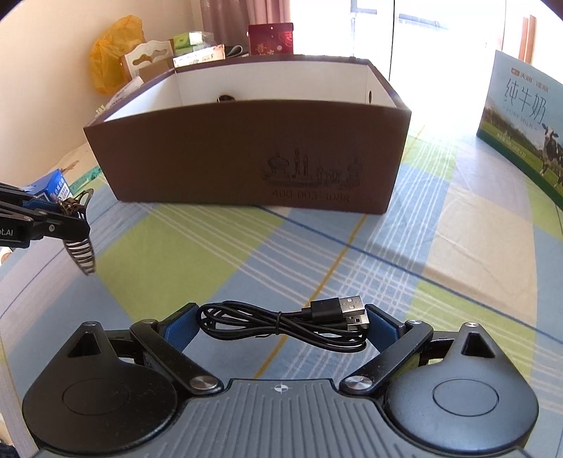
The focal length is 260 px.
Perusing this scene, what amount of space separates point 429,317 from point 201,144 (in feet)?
0.837

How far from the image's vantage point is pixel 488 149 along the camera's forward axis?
0.369m

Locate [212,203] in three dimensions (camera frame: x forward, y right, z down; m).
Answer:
(0.292, -0.077, -0.048)

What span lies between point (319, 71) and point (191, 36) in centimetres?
115.6

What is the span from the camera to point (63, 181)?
1.456ft

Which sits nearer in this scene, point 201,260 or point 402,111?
point 402,111

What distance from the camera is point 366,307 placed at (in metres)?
0.125

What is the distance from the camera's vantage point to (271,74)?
371mm

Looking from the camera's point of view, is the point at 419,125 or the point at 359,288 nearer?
the point at 359,288

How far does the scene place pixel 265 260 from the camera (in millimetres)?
239

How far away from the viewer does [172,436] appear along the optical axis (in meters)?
0.038

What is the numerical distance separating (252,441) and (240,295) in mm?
179

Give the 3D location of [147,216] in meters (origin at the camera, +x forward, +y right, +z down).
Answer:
(0.290, -0.159, -0.034)

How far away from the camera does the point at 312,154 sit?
0.732 ft

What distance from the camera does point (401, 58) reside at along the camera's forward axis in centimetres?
114.2

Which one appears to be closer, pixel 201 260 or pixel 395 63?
pixel 201 260

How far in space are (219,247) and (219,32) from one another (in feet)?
6.097
